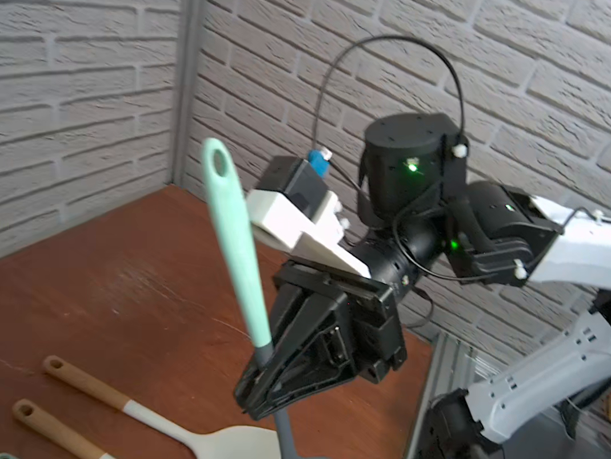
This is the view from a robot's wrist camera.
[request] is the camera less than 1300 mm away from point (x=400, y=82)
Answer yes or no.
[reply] Yes
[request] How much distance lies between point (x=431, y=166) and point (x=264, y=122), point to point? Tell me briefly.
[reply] The distance from point (x=431, y=166) to point (x=264, y=122) is 602 mm.
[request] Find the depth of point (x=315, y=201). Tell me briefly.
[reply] The camera sees point (x=315, y=201) at a depth of 243 mm.
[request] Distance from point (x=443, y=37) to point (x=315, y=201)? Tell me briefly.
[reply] The distance separating point (x=315, y=201) and point (x=443, y=37) is roughly 513 mm.
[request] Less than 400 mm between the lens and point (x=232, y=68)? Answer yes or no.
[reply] No
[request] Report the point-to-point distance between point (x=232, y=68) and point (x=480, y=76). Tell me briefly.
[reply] The estimated distance from point (x=480, y=76) to point (x=232, y=68) is 479 mm.
